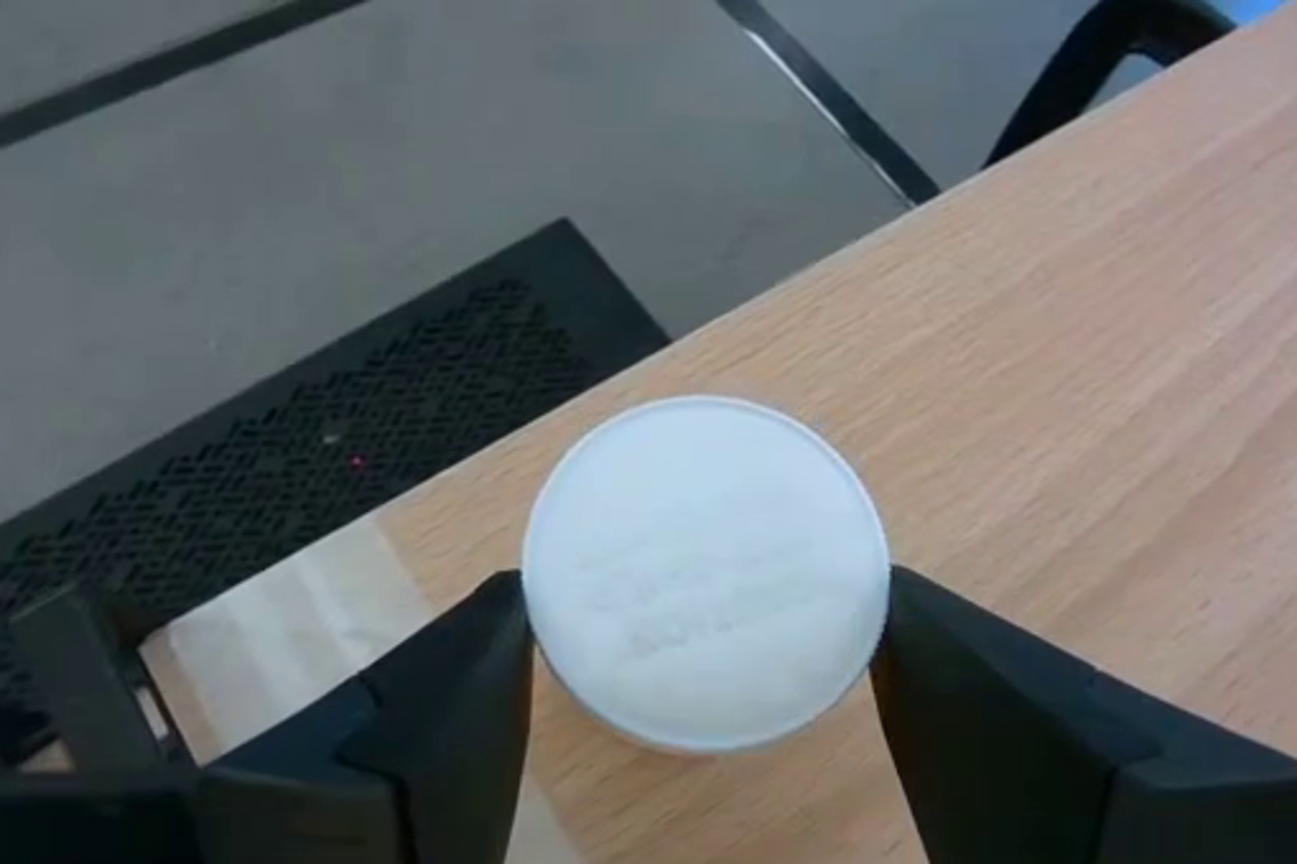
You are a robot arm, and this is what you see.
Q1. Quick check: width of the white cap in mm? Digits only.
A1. 44

